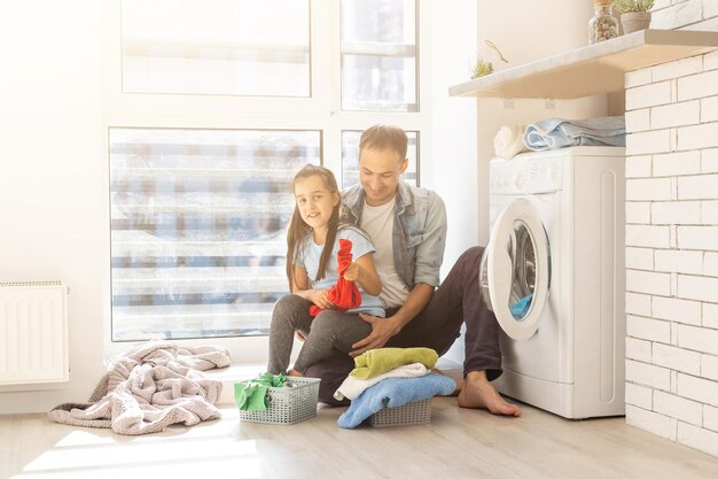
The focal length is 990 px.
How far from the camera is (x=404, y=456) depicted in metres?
2.47

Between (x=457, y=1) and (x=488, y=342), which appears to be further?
(x=457, y=1)

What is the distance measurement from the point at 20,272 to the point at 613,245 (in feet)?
5.96

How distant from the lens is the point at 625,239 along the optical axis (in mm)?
2881

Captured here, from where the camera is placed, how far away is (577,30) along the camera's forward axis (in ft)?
12.1

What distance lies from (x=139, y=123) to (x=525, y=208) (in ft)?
4.97

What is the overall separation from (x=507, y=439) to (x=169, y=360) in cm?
122

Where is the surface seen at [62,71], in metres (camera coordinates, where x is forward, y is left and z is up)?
(3.12, 0.94, 0.53)

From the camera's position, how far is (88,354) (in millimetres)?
3158

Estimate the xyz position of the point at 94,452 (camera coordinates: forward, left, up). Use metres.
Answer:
(2.56, 0.69, -0.55)

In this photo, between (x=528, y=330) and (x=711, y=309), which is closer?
(x=711, y=309)

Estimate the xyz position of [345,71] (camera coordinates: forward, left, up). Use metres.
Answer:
(3.88, 0.05, 0.66)

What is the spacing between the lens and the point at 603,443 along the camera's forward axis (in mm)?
2596

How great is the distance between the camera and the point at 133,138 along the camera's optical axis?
3660 mm

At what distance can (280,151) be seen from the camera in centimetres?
381

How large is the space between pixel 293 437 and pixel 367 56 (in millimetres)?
1767

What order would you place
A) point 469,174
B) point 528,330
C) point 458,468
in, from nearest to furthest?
point 458,468 < point 528,330 < point 469,174

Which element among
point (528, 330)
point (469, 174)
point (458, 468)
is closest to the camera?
point (458, 468)

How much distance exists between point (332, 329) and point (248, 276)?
820 mm

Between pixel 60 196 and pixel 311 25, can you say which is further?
pixel 311 25

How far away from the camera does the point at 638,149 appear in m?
2.78

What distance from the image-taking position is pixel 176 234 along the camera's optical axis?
3736 mm

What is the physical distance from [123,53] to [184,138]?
378mm
